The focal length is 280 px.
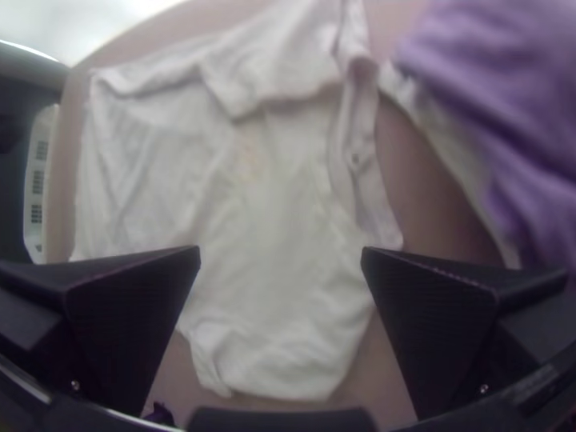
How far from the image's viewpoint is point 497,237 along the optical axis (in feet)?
0.467

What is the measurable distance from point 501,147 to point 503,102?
0.021 m

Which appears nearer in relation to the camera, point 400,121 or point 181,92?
point 400,121

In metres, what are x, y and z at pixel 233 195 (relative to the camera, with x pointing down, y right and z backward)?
(-0.022, -0.060, -0.299)

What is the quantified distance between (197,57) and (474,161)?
36.0cm

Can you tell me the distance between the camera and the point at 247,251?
293 mm

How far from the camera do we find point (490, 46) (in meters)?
0.084

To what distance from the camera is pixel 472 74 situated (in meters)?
0.096

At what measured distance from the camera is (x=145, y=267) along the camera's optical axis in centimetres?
7.0

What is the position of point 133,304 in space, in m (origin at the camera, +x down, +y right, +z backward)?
(0.025, -0.042, -0.064)

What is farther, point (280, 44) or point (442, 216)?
point (280, 44)

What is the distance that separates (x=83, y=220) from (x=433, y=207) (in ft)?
1.976

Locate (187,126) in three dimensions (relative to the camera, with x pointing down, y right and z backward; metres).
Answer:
(-0.114, -0.131, -0.328)

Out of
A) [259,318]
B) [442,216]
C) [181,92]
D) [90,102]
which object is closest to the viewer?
[442,216]

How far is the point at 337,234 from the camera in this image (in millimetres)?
253

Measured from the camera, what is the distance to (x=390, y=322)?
8.8 centimetres

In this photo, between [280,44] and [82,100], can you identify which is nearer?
[280,44]

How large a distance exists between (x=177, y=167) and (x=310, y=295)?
0.229 metres

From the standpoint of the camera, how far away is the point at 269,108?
0.279 m

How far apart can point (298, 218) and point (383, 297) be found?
7.04 inches

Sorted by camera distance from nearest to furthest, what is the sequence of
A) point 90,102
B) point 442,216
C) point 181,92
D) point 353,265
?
point 442,216 → point 353,265 → point 181,92 → point 90,102

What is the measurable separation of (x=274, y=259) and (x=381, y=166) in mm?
140

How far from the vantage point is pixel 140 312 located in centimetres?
6.7
